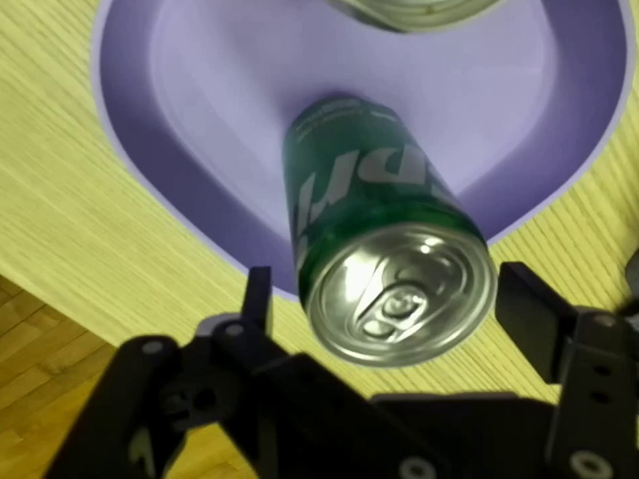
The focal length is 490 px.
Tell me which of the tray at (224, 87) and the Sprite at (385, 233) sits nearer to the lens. the Sprite
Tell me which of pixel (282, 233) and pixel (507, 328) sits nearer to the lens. pixel (507, 328)
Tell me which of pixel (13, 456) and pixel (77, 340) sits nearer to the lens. pixel (77, 340)
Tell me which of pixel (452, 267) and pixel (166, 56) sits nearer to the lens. pixel (452, 267)
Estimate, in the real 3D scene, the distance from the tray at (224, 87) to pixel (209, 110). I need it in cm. about 1.3 cm
